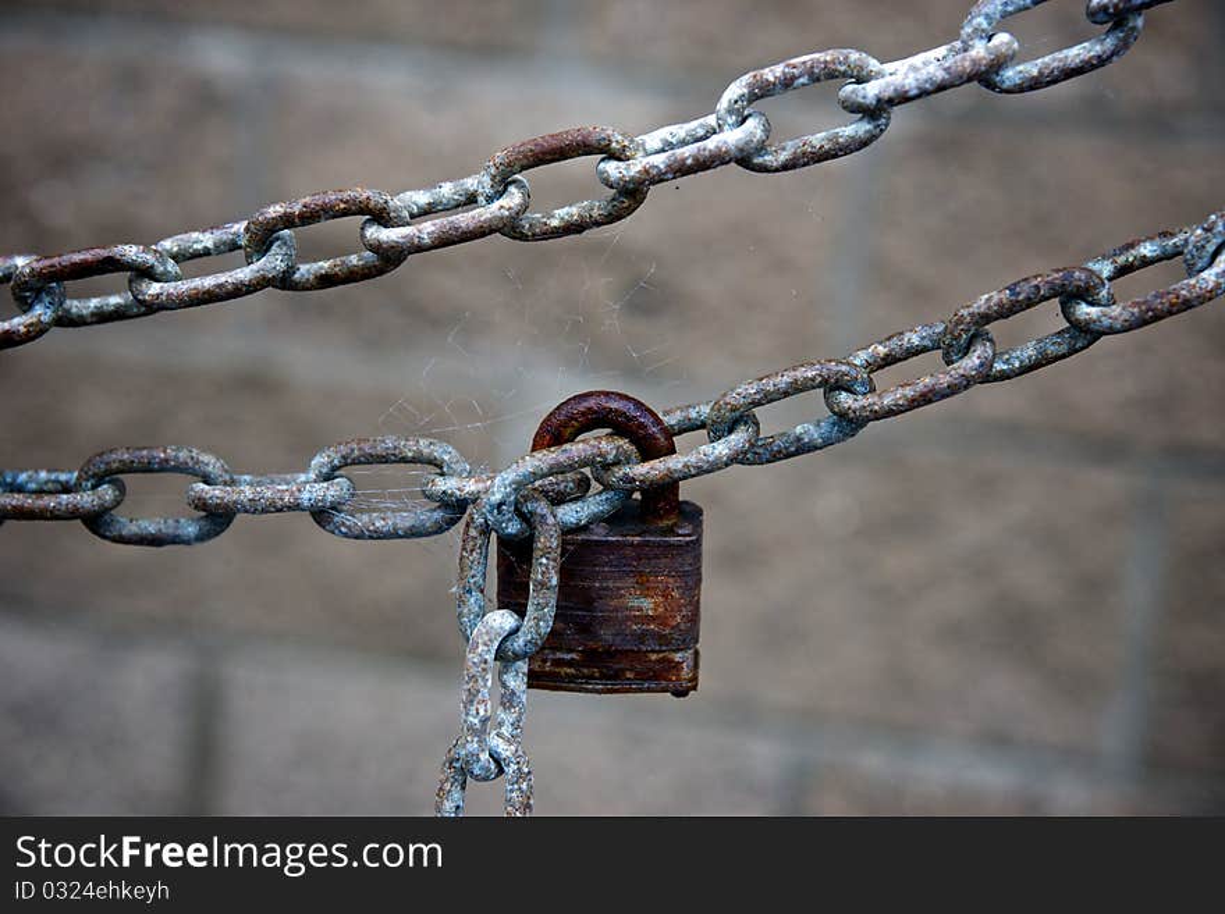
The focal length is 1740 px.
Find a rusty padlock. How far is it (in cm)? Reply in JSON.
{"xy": [617, 572], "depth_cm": 43.2}
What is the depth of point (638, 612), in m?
0.434
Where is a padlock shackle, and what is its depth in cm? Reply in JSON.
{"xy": [624, 426], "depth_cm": 40.9}
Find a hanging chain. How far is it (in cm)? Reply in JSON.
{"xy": [507, 655], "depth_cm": 39.6}
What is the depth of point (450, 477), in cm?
40.8
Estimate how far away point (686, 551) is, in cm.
43.2
